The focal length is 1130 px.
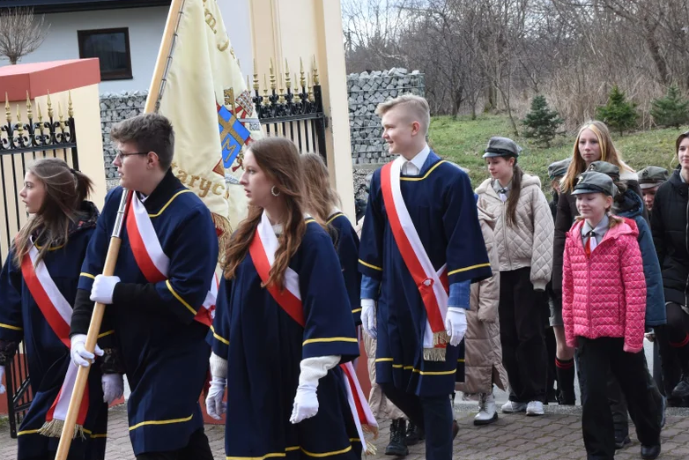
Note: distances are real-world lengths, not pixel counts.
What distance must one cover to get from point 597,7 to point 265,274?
23.7 meters

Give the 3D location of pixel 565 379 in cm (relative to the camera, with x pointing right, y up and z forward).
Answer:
(155, -105, 797)

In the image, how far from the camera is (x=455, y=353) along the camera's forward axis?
5.66 metres

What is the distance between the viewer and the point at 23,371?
8.28m

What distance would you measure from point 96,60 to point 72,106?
1091mm

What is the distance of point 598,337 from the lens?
19.5ft

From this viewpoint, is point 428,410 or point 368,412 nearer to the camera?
point 368,412

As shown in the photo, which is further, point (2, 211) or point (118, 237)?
point (2, 211)

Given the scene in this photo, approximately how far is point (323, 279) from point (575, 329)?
2156mm

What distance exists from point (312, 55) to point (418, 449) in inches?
116

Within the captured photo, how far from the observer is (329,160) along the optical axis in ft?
26.2

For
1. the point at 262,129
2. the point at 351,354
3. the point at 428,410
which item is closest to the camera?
the point at 351,354

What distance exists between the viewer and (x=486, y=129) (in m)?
25.6

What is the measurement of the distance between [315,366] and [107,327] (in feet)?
3.35

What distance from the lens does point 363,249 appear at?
5.90m

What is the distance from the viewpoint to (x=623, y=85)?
23179mm

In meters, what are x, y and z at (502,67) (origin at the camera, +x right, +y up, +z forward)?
(3.88, 3.98, 27.77)

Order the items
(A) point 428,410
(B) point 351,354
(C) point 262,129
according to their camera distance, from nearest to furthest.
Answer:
(B) point 351,354, (A) point 428,410, (C) point 262,129

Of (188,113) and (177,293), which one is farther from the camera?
(188,113)

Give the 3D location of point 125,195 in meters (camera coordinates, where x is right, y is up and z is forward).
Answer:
(-0.92, 0.15, 4.73)

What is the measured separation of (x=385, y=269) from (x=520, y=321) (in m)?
1.86

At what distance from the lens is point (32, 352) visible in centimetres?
494

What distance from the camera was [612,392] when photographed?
6295mm
